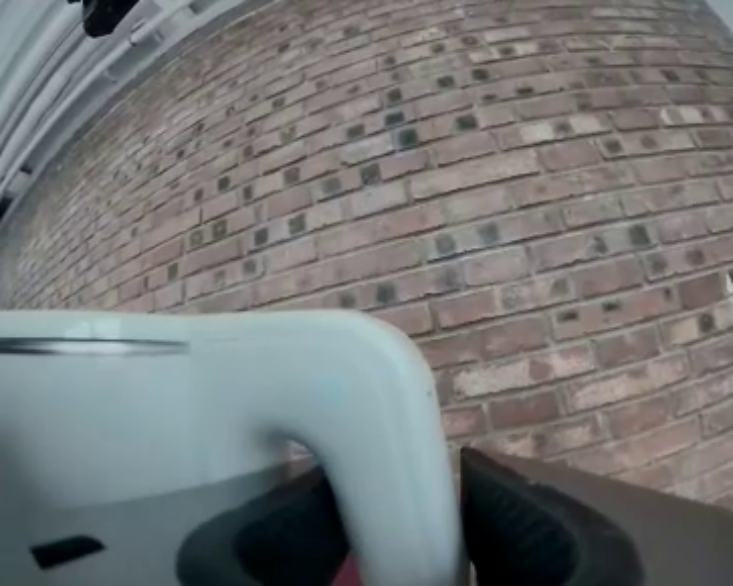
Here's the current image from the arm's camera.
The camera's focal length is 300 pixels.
camera range gap the spot at pixel (663,164) over the spot at pixel (681,411) - 7 centimeters
larger camera distance the spot at pixel (247,289) or the spot at pixel (526,148) - the spot at pixel (247,289)
the spot at pixel (245,235) depth estimate - 64 centimeters
range to the spot at pixel (388,31) - 64 centimeters
depth reading for the spot at pixel (362,144) - 59 centimeters
est. distance the spot at pixel (362,144) to the spot at pixel (247,289) - 38 centimeters
